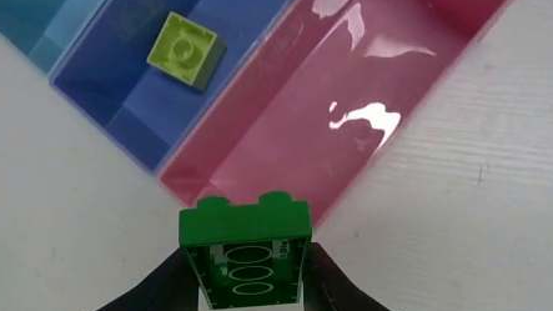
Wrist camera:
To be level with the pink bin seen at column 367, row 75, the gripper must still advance 14.9 centimetres.
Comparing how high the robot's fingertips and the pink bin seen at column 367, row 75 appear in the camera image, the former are lower.
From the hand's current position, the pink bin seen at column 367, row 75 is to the right.
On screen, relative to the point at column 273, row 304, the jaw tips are higher.
